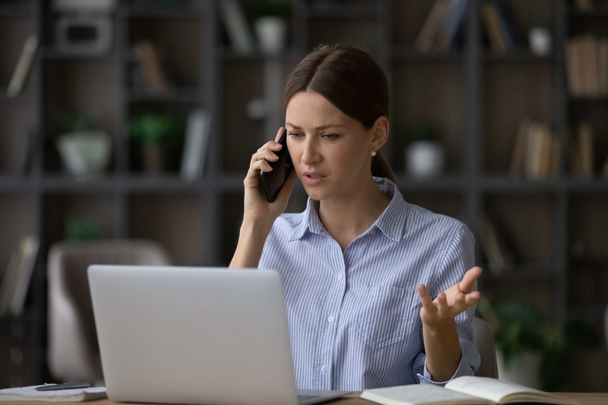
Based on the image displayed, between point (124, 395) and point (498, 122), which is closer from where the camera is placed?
point (124, 395)

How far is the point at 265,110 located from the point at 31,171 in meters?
1.35

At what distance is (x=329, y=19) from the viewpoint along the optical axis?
285 inches

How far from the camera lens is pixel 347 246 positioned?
9.86 ft

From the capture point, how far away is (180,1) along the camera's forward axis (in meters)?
7.28

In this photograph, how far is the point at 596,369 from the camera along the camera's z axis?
23.9ft

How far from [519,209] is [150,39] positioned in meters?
2.39

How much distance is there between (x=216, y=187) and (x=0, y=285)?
1.35 meters

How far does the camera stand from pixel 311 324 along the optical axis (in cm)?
287

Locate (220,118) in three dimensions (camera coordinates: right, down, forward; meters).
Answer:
(-0.47, -0.47, 7.03)

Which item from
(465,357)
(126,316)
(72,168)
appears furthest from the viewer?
(72,168)

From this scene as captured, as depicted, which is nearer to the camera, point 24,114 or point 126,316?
point 126,316

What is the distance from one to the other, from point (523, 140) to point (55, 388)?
5.03 meters

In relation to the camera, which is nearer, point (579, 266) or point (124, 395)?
point (124, 395)

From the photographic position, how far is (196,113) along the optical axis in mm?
7273

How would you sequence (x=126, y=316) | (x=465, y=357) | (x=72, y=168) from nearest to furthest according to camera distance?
1. (x=126, y=316)
2. (x=465, y=357)
3. (x=72, y=168)

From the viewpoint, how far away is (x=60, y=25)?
23.3 feet

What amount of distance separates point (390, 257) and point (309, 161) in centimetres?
32

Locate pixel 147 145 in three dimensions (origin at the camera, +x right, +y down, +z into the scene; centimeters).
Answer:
(-87, -32, 698)

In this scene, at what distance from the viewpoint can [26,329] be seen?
723 cm

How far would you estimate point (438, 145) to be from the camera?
23.3 feet

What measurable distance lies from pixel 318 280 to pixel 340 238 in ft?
0.54

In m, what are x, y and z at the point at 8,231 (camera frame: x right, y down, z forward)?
(-1.74, 0.17, 7.40)
